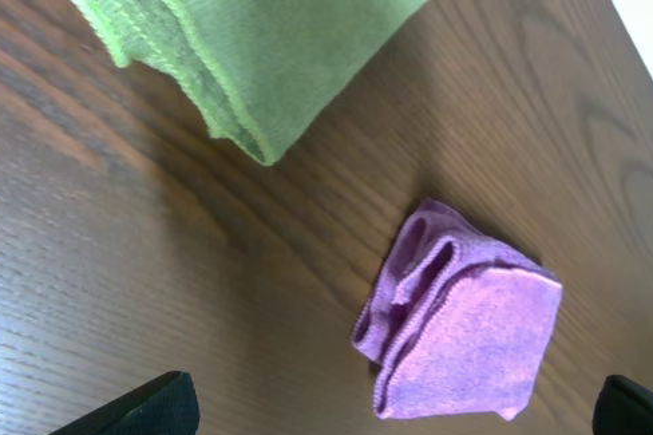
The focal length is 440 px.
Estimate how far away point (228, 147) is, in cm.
21.4
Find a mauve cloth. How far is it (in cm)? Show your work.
Location: (455, 325)
Endpoints: (418, 416), (497, 241)
Size in the image = √((497 − 418)² + (416 − 241)²) = 192 px
Actual size ≈ 11.6 cm
Depth = focal length × actual size ÷ size in the image = 440 × 11.6 ÷ 192 = 26.6 cm
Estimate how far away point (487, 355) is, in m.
0.284
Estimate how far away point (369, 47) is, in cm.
21.9
